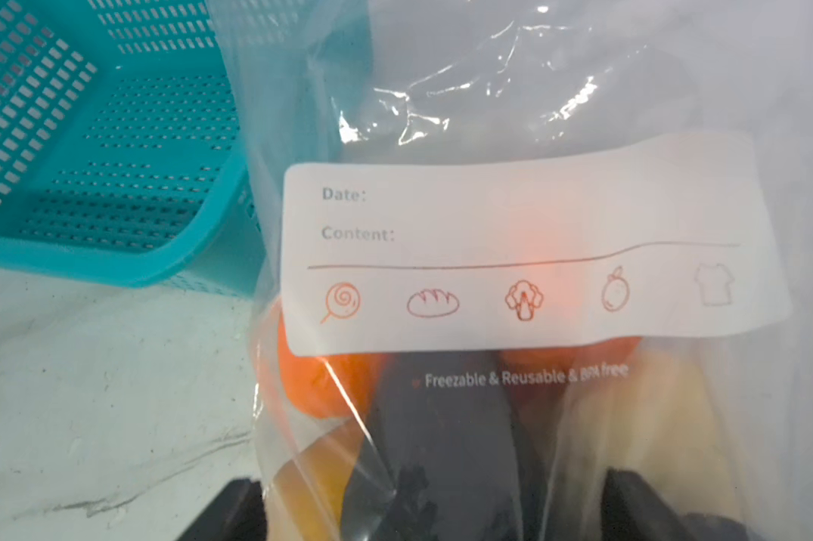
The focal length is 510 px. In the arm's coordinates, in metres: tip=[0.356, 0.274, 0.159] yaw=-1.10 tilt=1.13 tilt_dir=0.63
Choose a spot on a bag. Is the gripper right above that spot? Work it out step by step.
Bag: at (596, 177)
Spot straight below the gripper: (471, 524)
Error right in the picture ≈ 0.045 m
Error up in the picture ≈ 0.078 m
Picture right, in the arm's axes = (cos(yaw), sin(yaw)) = (cos(-1.10), sin(-1.10)) = (0.454, -0.891)
Picture up, in the arm's axes = (-sin(yaw), cos(yaw)) = (0.891, 0.454)
Move = error right × picture right + error up × picture up = 0.045 × (0.454, -0.891) + 0.078 × (0.891, 0.454) = (0.090, -0.005) m
Goal = tip + move = (0.356, 0.274) + (0.090, -0.005) = (0.446, 0.269) m
Distance to move = √(0.090² + (-0.005)²) = 0.090 m
Lined up (within 0.02 m)? 0.090 ≥ 0.02, so no
